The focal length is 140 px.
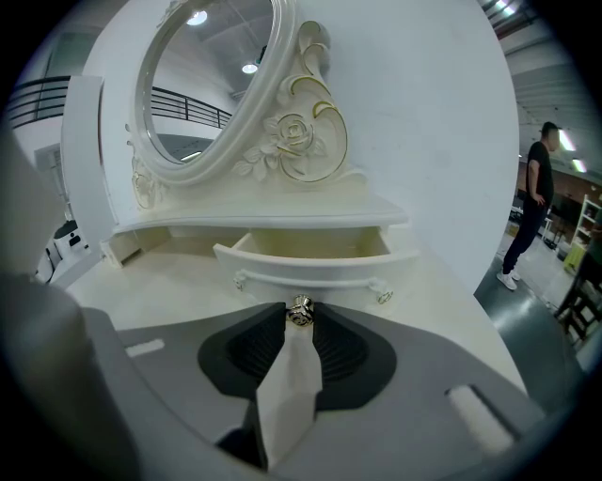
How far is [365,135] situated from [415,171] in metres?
0.118

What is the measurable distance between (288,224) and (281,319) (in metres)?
0.085

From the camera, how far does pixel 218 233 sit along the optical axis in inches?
12.05

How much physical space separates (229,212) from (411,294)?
0.252m

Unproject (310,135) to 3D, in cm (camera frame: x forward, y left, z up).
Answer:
(19.9, -1.5, 16.5)

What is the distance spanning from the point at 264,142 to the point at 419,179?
300mm

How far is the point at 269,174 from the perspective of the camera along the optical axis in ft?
0.811

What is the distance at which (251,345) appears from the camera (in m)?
0.067

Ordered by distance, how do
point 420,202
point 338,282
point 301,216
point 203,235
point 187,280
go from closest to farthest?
point 338,282 → point 301,216 → point 187,280 → point 420,202 → point 203,235

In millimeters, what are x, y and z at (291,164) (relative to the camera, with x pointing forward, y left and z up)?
(230, 18, 128)

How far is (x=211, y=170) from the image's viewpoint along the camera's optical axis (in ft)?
0.805

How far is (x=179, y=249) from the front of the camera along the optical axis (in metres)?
0.284

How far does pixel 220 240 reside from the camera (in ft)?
0.985

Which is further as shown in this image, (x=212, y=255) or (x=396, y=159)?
(x=212, y=255)

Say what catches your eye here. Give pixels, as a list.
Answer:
- small drawer [315,261]

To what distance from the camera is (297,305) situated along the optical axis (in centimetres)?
10.6

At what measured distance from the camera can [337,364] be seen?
0.233 feet

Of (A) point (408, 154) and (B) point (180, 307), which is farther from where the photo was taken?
(A) point (408, 154)
